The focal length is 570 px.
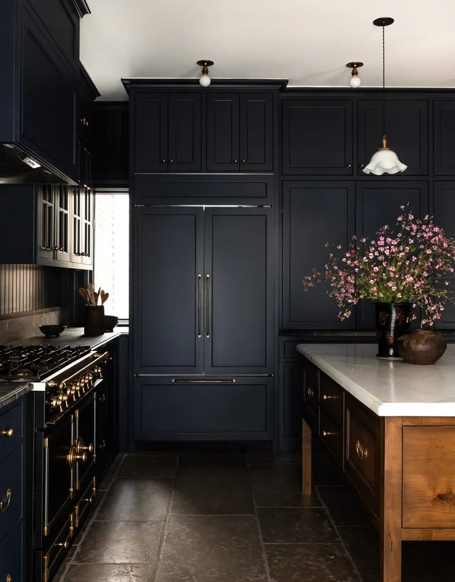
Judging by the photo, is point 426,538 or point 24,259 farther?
point 24,259

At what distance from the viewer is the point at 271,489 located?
3.56m

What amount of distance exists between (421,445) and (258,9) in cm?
250

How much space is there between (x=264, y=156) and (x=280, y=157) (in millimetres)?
178

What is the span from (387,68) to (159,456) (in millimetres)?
3260

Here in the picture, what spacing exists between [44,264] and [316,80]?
2451 mm

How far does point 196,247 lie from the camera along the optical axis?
4316 millimetres

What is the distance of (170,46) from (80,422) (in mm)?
2412

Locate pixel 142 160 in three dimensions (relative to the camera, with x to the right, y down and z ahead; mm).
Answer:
(-643, -989, 4305)

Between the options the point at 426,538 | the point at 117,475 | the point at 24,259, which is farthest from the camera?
the point at 117,475

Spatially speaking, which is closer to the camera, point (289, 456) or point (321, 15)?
point (321, 15)

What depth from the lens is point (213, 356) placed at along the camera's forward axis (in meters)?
4.32

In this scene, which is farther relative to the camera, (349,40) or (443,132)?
(443,132)

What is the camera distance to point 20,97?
2.12 m

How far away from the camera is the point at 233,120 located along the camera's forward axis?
4.33m

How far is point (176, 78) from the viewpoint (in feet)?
13.9

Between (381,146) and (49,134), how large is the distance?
5.96ft

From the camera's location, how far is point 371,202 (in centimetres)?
447

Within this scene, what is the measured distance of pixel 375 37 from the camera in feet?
11.5

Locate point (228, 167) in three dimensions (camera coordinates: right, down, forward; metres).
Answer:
(0.01, -0.94, 4.32)

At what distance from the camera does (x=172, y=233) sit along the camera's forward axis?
4305 millimetres

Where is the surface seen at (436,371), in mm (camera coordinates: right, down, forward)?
(905, 349, 2463)

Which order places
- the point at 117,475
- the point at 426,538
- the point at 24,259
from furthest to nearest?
the point at 117,475, the point at 24,259, the point at 426,538
